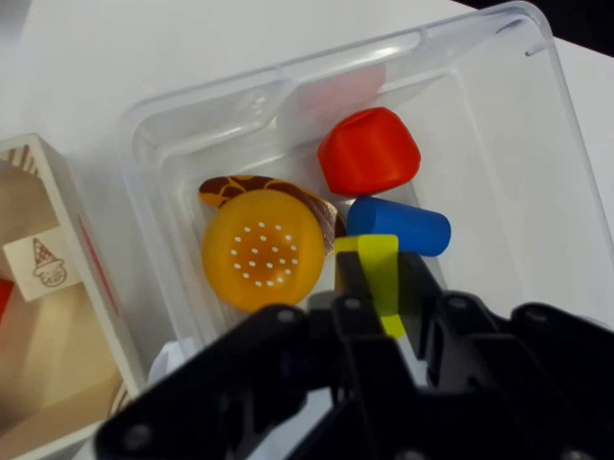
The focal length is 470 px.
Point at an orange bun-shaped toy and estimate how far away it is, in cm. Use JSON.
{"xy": [263, 249], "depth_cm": 25.8}
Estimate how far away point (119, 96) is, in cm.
27.3
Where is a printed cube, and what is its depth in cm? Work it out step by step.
Position in the image: (43, 264)
Endpoints: (31, 236), (52, 292)
Span in pixels = sqrt((52 - 31)**2 + (292 - 236)**2) = 60 px
Actual span ~ 2.9 cm
Depth = focal length * actual span / span in pixels = 470 * 2.9 / 60 = 22.7 cm
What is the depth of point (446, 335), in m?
0.122
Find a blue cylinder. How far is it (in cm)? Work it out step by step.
Position in the image: (401, 224)
Endpoints: (348, 213), (450, 239)
Span in pixels = sqrt((450 - 348)**2 + (239 - 213)**2) = 105 px
Actual span ~ 6.7 cm
Depth = focal length * actual span / span in pixels = 470 * 6.7 / 105 = 30.0 cm
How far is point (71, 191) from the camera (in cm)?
24.3
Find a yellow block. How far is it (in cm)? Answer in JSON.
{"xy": [380, 266], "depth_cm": 16.5}
